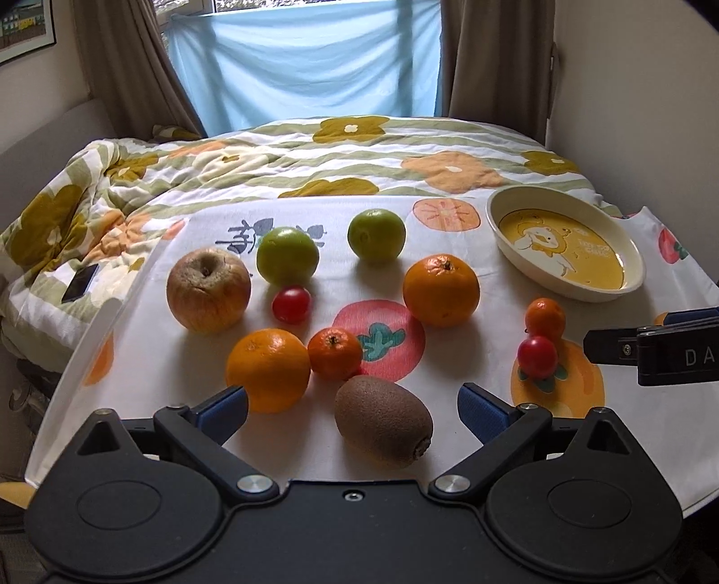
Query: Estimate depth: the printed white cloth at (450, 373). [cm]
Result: The printed white cloth at (450, 373) appears at a camera distance of 23.5 cm.
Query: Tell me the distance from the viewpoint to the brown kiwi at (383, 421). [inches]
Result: Along the camera's viewing axis, the brown kiwi at (383, 421) is 6.9 in out.
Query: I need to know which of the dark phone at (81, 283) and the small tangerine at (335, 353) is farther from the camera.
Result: Looking at the dark phone at (81, 283) and the small tangerine at (335, 353), the one further back is the dark phone.
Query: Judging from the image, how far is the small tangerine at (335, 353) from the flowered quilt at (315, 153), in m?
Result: The small tangerine at (335, 353) and the flowered quilt at (315, 153) are 0.936 m apart.
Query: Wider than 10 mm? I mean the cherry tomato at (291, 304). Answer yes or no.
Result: Yes
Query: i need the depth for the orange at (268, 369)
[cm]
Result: The orange at (268, 369) sits 19.8 cm from the camera.
